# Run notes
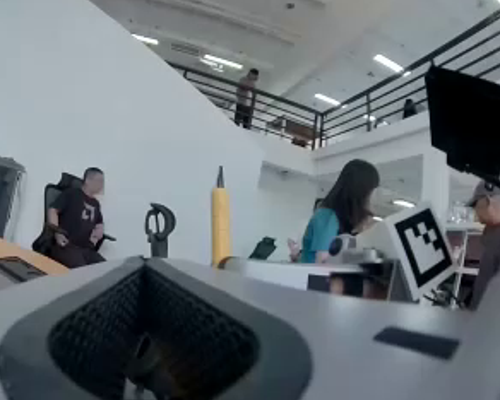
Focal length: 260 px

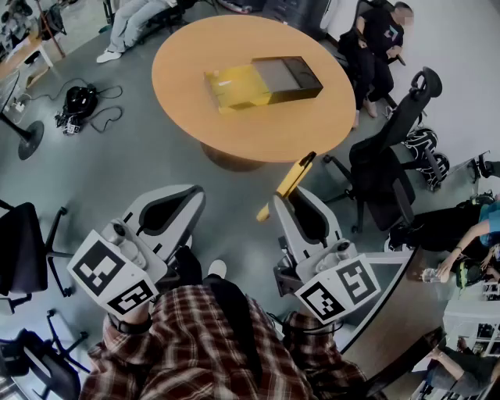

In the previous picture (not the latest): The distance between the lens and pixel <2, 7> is 1.79 m.
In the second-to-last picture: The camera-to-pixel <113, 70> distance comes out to 2.50 m.
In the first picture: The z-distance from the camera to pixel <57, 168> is 2.27 m.
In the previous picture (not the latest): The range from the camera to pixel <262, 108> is 5.28 m.
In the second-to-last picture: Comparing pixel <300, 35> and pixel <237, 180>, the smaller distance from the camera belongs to pixel <237, 180>.
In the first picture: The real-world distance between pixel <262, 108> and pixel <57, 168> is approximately 4.14 m.
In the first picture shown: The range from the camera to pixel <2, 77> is 1.91 m.
